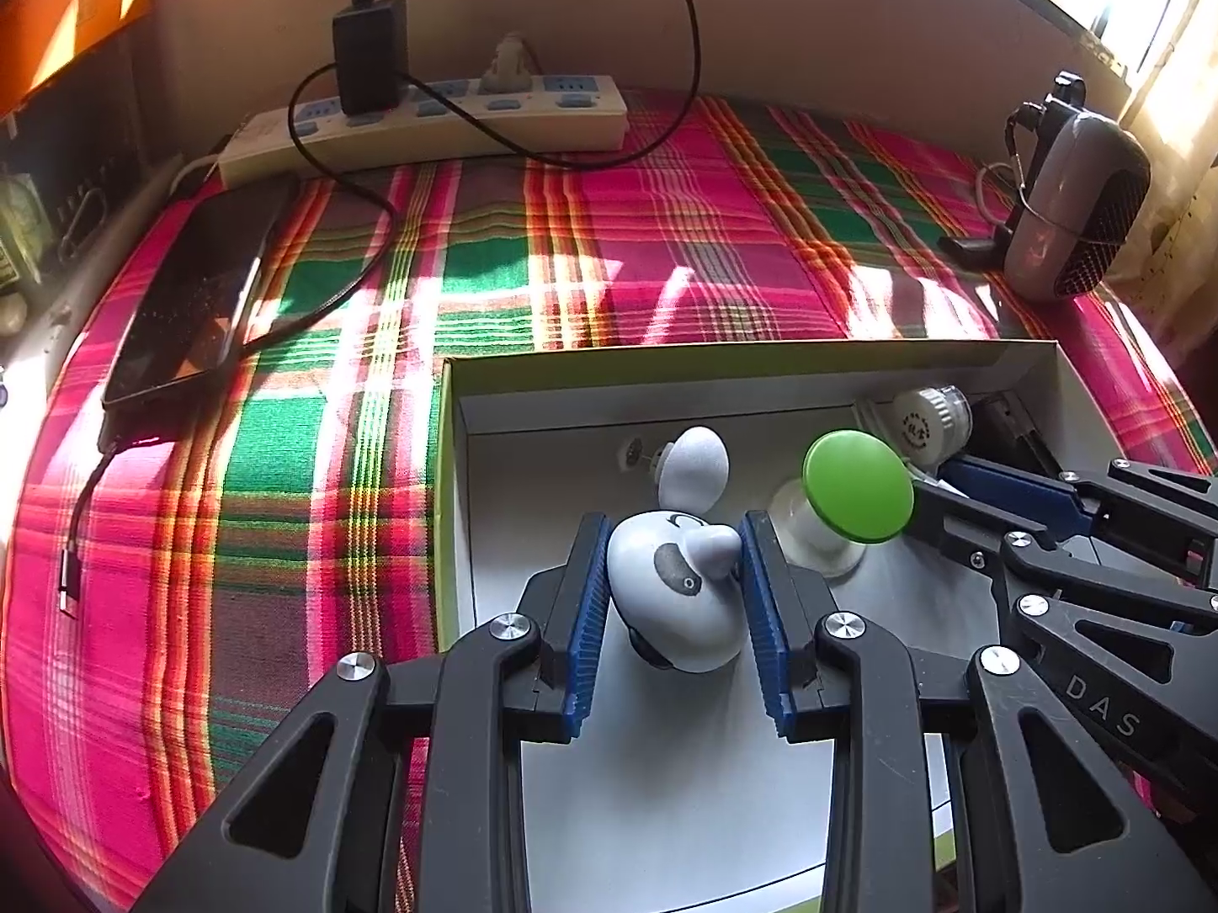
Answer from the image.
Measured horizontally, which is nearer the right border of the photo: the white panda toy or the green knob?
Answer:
the green knob
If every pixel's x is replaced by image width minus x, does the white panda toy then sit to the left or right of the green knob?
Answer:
right
